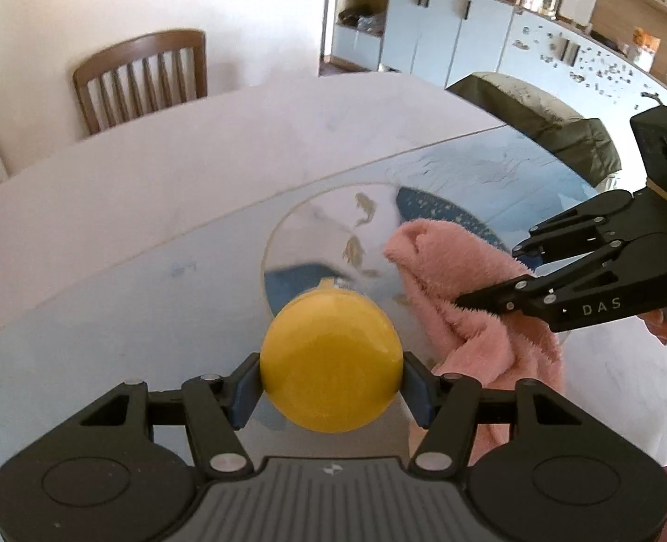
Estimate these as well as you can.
Euclidean the pink cloth at (483, 342)–the spot at (594, 351):
195 mm
the spot at (259, 33) distance from the spot at (413, 11):
1475 mm
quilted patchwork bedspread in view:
false
